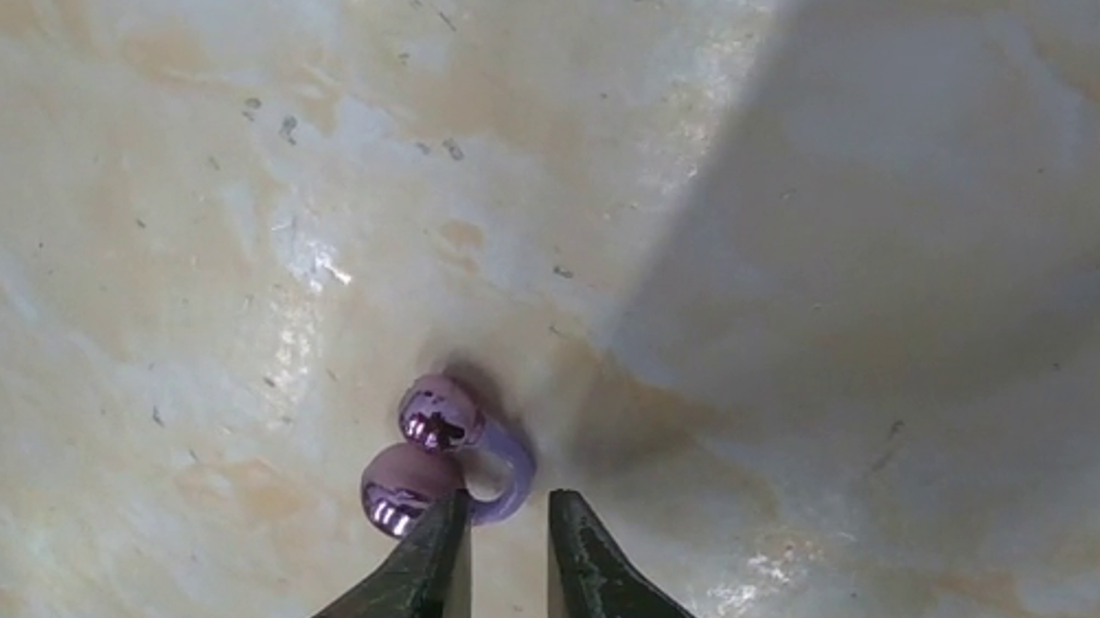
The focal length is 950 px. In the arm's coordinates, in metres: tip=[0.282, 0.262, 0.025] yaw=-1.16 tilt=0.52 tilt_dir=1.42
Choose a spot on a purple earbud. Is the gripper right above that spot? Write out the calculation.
Purple earbud: at (415, 474)
Going straight down, the gripper lands at: (533, 471)
Offset right in the image ~ -0.017 m
Offset up in the image ~ 0.001 m
Image right, in the arm's axes = (cos(yaw), sin(yaw)) = (cos(-1.16), sin(-1.16)) = (0.399, -0.917)
Image up, in the arm's axes = (-sin(yaw), cos(yaw)) = (0.917, 0.399)
Move = offset right * image right + offset up * image up = -0.017 * (0.399, -0.917) + 0.001 * (0.917, 0.399) = (-0.006, 0.016) m
New position = tip + move = (0.282, 0.262) + (-0.006, 0.016) = (0.276, 0.278) m
Distance to move = sqrt((-0.006)**2 + 0.016**2) = 0.017 m
Lined up (within 0.02 m)? 0.017 < 0.02, so yes
